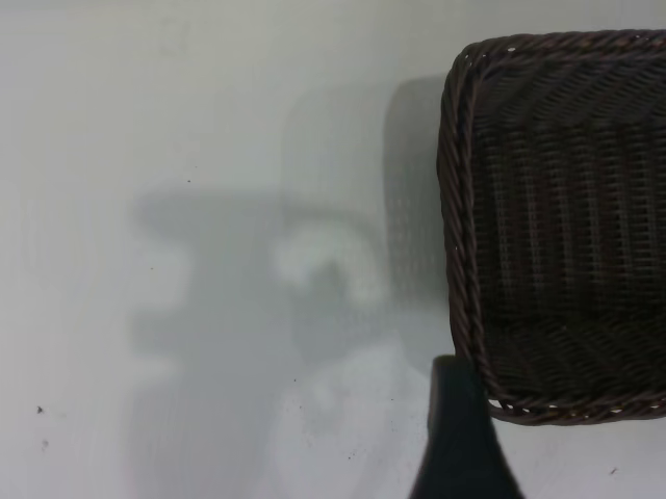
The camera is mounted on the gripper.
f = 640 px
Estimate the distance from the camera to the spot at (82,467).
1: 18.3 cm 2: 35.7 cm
2: 35.7 cm

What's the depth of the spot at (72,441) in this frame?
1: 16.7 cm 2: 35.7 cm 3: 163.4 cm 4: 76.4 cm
2: 35.7 cm

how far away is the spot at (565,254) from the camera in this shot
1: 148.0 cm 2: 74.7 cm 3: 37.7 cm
3: 37.7 cm

